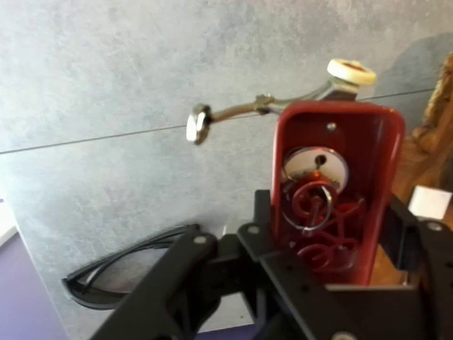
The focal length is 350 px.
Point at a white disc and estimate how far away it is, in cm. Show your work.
Location: (300, 164)
Edge pixels: (285, 160), (348, 173)
Size in pixels = √((348 - 285)² + (173 - 160)²) = 64 px
Actual size ≈ 2.8 cm
Depth = focal length · actual size / size in pixels = 350 · 2.8 / 64 = 15.3 cm
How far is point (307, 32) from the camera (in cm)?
26.8
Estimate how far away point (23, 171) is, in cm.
28.7
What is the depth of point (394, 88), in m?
0.290
